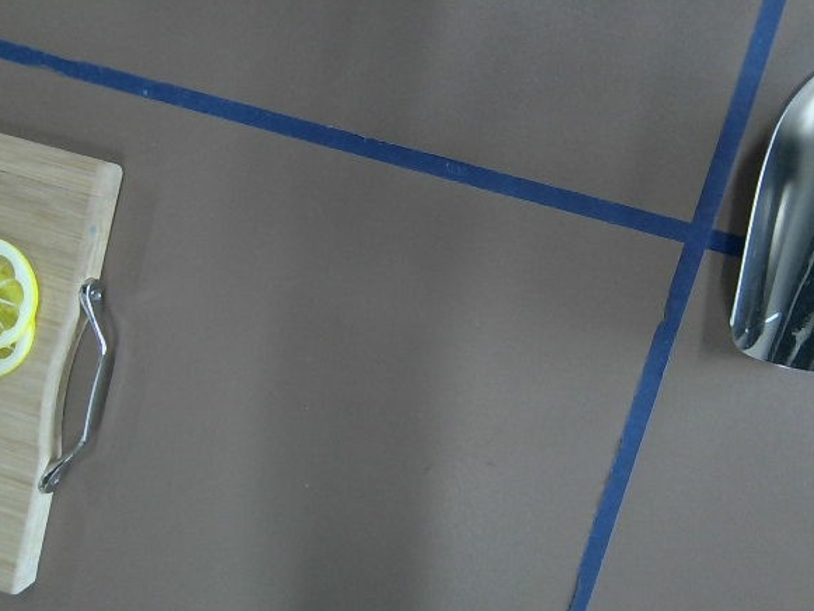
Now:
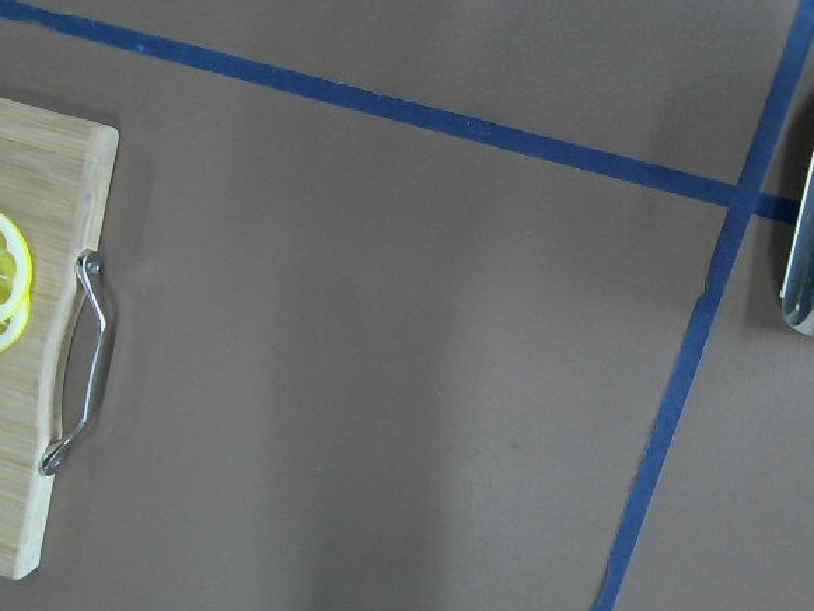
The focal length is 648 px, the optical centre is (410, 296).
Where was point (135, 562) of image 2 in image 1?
[129, 577]
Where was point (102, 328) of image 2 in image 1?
[103, 352]
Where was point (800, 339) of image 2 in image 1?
[750, 363]
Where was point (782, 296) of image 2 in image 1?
[732, 323]
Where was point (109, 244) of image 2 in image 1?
[111, 273]
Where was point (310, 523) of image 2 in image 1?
[298, 538]
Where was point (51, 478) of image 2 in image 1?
[50, 495]
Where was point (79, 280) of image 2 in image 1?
[82, 307]
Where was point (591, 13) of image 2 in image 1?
[559, 66]
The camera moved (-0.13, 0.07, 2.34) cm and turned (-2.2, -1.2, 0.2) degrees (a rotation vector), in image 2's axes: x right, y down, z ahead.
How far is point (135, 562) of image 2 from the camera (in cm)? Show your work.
In image 1: (129, 577)
Lens distortion: small
Without the rotation = (129, 577) rotated by (2.2, 1.2, -0.2) degrees = (150, 547)
Disparity in x = 150 − 135 = 15 px
Pixels from centre = 150 − 410 = -260 px
Depth = (focal length × move right − pixels from centre × move ahead) ÷ disparity = (648 × (-0.13) − (-260) × 2.34) ÷ 15 = (-84.24 − (-608.4)) ÷ 15 = 524.16 ÷ 15 = 34.9 cm
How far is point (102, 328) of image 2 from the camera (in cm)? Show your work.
In image 1: (103, 352)
Lens distortion: small
Without the rotation = (103, 352) rotated by (2.2, 1.2, -0.2) degrees = (120, 328)
Disparity in x = 120 − 102 = 18 px
Pixels from centre = 120 − 410 = -290 px
Depth = (focal length × move right − pixels from centre × move ahead) ÷ disparity = (648 × (-0.13) − (-290) × 2.34) ÷ 18 = (-84.24 − (-678.6)) ÷ 18 = 594.36 ÷ 18 = 33.0 cm
